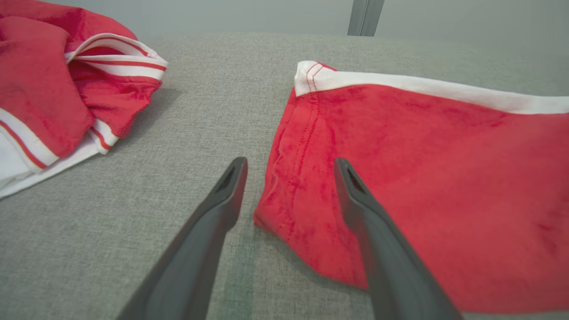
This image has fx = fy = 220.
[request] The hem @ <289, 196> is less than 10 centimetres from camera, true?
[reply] no
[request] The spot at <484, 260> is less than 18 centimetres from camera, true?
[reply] yes
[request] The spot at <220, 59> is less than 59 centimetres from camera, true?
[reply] yes
